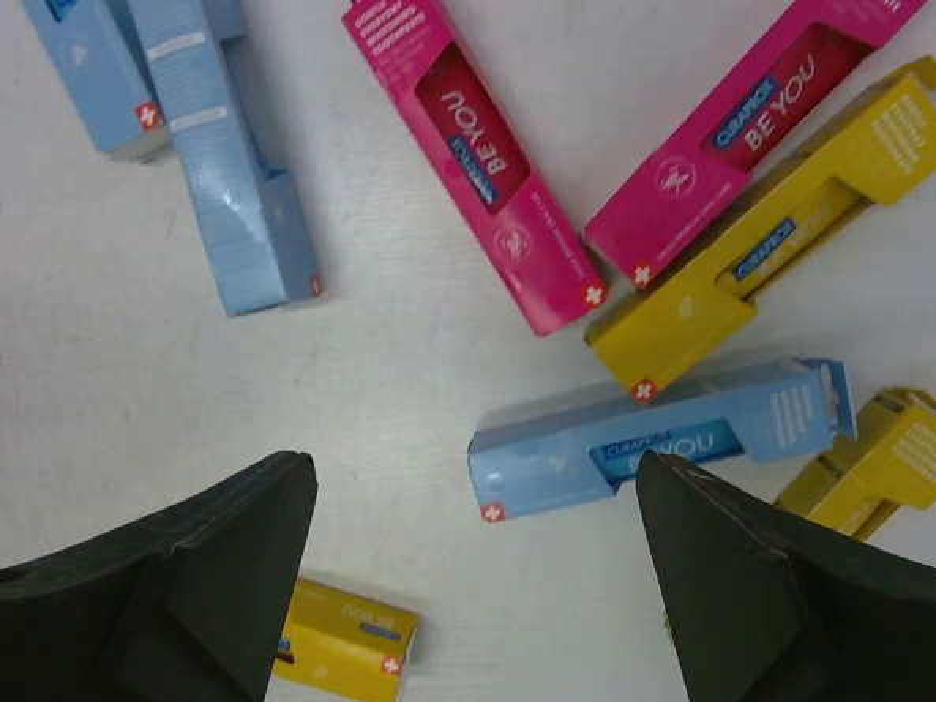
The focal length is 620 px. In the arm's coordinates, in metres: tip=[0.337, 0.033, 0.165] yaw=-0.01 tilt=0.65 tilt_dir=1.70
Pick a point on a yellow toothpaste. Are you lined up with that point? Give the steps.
Yellow toothpaste: pixel (892, 138)
Going straight down, the gripper lands at: (505, 341)
Offset right in the image ≈ 0.151 m
Offset up in the image ≈ 0.089 m
Image right, in the arm's axes = (cos(yaw), sin(yaw)) = (cos(-0.01), sin(-0.01)) = (1.000, -0.010)
Image up, in the arm's axes = (-sin(yaw), cos(yaw)) = (0.010, 1.000)
Move = offset right × image right + offset up × image up = 0.151 × (1.000, -0.010) + 0.089 × (0.010, 1.000) = (0.152, 0.087) m
Goal = tip + move = (0.337, 0.033) + (0.152, 0.087) = (0.489, 0.120) m
Distance to move = √(0.152² + 0.087²) = 0.175 m
Lined up (within 0.02 m)? 0.175 ≥ 0.02, so no
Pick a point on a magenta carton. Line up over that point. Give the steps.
Magenta carton: pixel (815, 46)
Going straight down, the gripper lands at: (505, 341)
Offset right in the image ≈ 0.122 m
Offset up in the image ≈ 0.124 m
Image right, in the arm's axes = (cos(yaw), sin(yaw)) = (cos(-0.01), sin(-0.01)) = (1.000, -0.010)
Image up, in the arm's axes = (-sin(yaw), cos(yaw)) = (0.010, 1.000)
Move = offset right × image right + offset up × image up = 0.122 × (1.000, -0.010) + 0.124 × (0.010, 1.000) = (0.123, 0.123) m
Goal = tip + move = (0.337, 0.033) + (0.123, 0.123) = (0.460, 0.156) m
Distance to move = √(0.123² + 0.123²) = 0.174 m
Lined up before the move (within 0.02 m)? 0.174 ≥ 0.02, so no
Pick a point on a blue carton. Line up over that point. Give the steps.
Blue carton: pixel (772, 410)
Going straight down, the gripper lands at: (505, 341)
Offset right in the image ≈ 0.117 m
Offset up in the image ≈ -0.022 m
Image right, in the arm's axes = (cos(yaw), sin(yaw)) = (cos(-0.01), sin(-0.01)) = (1.000, -0.010)
Image up, in the arm's axes = (-sin(yaw), cos(yaw)) = (0.010, 1.000)
Move = offset right × image right + offset up × image up = 0.117 × (1.000, -0.010) + (-0.022) × (0.010, 1.000) = (0.117, -0.023) m
Goal = tip + move = (0.337, 0.033) + (0.117, -0.023) = (0.454, 0.010) m
Distance to move = √(0.117² + (-0.023)²) = 0.119 m
Lined up before the move (within 0.02 m)? 0.119 ≥ 0.02, so no
